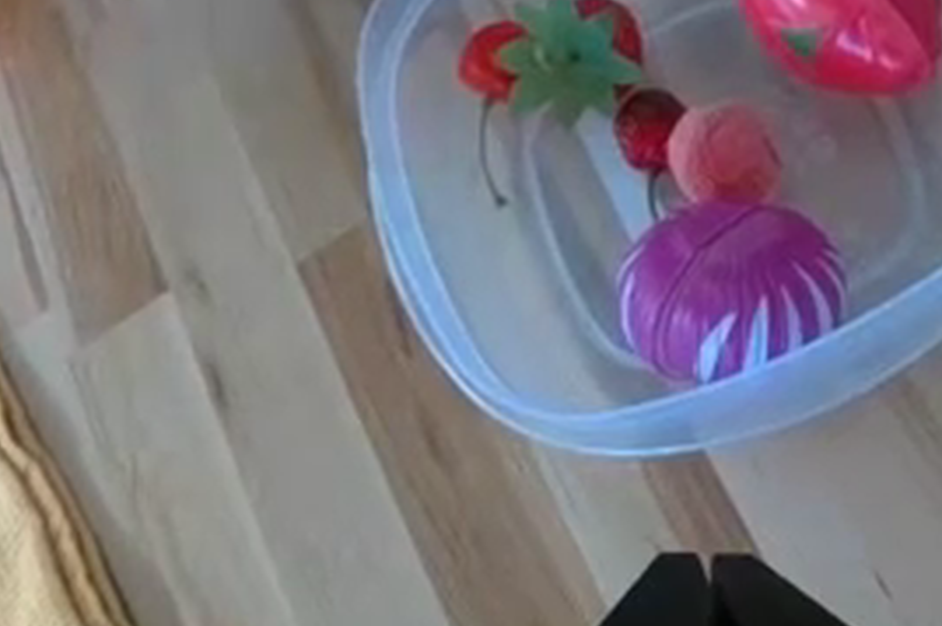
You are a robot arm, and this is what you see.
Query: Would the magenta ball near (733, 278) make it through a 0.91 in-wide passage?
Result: no
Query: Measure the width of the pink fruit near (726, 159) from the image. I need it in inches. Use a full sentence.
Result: The real-world width of the pink fruit near (726, 159) is close to 1 in.
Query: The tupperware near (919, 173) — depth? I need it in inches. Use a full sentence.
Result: Seen from the camera, the tupperware near (919, 173) lies at a depth of 11 in.
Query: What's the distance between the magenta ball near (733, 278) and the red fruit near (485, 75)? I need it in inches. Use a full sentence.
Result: The magenta ball near (733, 278) and the red fruit near (485, 75) are 4 in apart.
